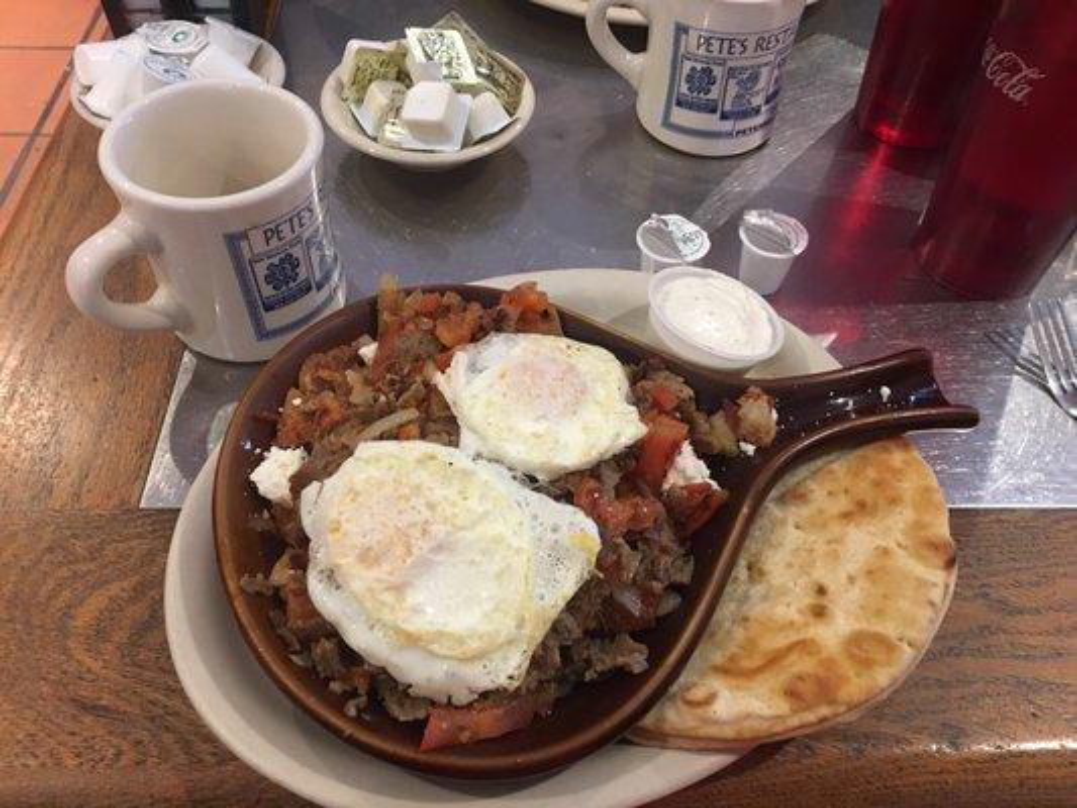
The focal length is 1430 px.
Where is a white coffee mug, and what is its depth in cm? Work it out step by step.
Position in the image: (215, 219)
Edge pixels: (205, 81), (225, 358)
Size in pixels = √((225 - 205)² + (358 - 81)²) = 278 px
Physical size ≈ 11.8 cm
Distance from the camera = focal length · physical size / size in pixels = 1430 · 11.8 / 278 = 60.7 cm
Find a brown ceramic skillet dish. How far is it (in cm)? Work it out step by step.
Position in the image: (710, 546)
Edge pixels: (243, 631), (976, 419)
Size in pixels = √((976 - 243)² + (631 - 419)²) = 763 px
Physical size ≈ 28.7 cm
Distance from the camera = focal length · physical size / size in pixels = 1430 · 28.7 / 763 = 53.8 cm
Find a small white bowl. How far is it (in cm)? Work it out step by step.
Position in the image: (421, 158)
Edge pixels: (330, 128), (522, 130)
Size in pixels = √((522 - 330)² + (130 - 128)²) = 192 px
Physical size ≈ 9.8 cm
Distance from the camera = focal length · physical size / size in pixels = 1430 · 9.8 / 192 = 73.0 cm
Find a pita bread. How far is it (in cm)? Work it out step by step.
Position in the image: (819, 604)
Edge pixels: (698, 746), (928, 467)
Size in pixels = √((928 - 698)² + (746 - 467)²) = 362 px
Physical size ≈ 13.6 cm
Distance from the camera = focal length · physical size / size in pixels = 1430 · 13.6 / 362 = 53.7 cm
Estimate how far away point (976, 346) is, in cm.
68.4
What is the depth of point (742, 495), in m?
0.55
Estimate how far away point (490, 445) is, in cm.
54.1
